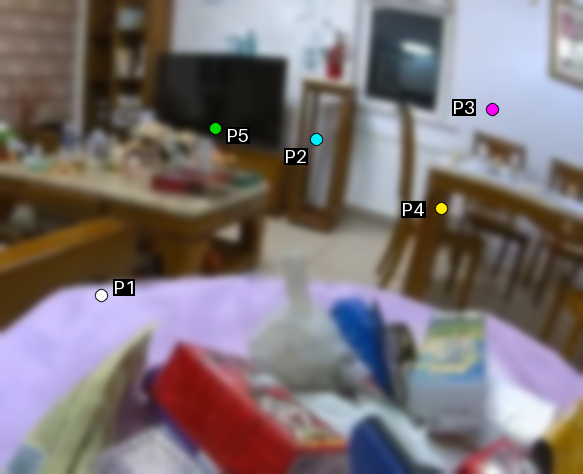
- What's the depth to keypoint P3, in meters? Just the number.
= 3.18
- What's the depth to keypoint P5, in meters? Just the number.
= 3.60
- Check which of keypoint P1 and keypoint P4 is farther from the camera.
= keypoint P4
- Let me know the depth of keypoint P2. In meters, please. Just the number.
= 3.53
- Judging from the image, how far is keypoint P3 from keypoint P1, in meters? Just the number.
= 3.49
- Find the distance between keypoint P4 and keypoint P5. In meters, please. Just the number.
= 2.23
